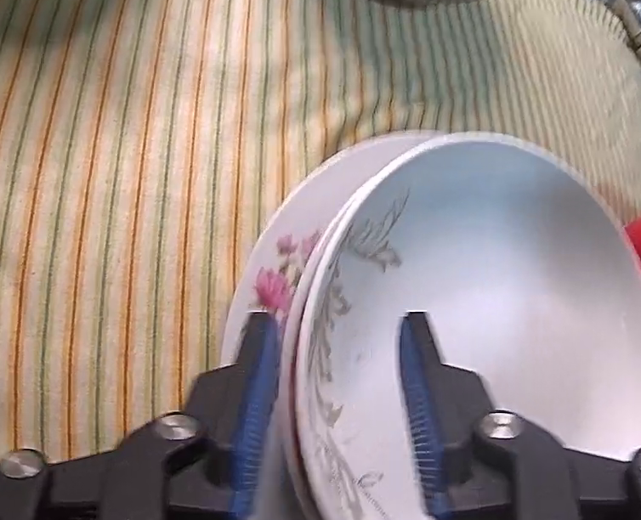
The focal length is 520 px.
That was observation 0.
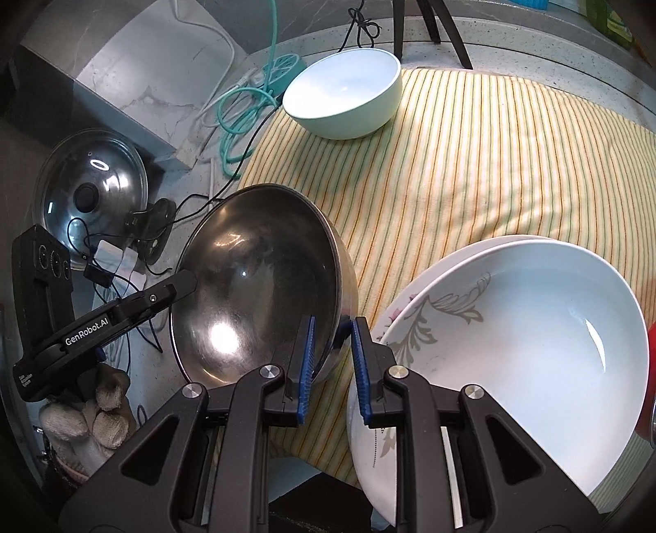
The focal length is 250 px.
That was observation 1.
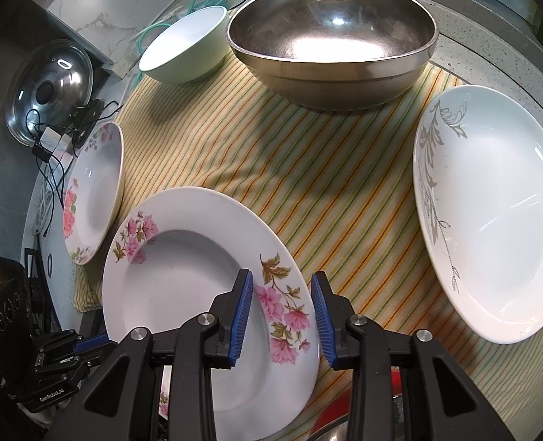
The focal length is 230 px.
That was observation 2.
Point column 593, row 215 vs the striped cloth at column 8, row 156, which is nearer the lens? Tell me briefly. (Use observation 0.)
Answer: The striped cloth at column 8, row 156.
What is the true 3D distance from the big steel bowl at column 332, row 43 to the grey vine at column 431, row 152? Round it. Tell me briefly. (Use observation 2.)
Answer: 11 cm or so.
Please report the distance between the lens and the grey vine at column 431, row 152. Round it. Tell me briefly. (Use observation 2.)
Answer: 11 cm.
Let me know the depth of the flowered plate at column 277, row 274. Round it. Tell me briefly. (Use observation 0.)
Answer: 16 cm from the camera.
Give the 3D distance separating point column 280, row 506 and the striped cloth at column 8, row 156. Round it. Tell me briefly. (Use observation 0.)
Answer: Estimated: 14 cm.
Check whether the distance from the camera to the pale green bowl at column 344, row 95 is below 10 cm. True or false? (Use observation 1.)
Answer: false
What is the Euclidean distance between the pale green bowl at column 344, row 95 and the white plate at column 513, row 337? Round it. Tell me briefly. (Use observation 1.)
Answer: About 25 cm apart.
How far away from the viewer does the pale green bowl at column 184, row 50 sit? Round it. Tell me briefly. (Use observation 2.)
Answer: Approximately 14 cm.
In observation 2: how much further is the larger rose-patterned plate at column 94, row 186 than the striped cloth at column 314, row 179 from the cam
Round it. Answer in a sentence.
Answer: Depth difference is 9 cm.
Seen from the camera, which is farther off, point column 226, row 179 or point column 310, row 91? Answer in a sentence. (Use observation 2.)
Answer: That's point column 226, row 179.
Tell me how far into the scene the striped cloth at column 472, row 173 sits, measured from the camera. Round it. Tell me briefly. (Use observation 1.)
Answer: 16 cm or so.
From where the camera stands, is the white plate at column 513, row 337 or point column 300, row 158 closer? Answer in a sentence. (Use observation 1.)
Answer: It's the white plate at column 513, row 337.
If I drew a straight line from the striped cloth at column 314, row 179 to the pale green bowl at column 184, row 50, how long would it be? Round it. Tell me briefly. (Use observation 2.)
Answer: approx 16 cm
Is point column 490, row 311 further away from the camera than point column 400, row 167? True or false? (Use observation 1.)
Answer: false
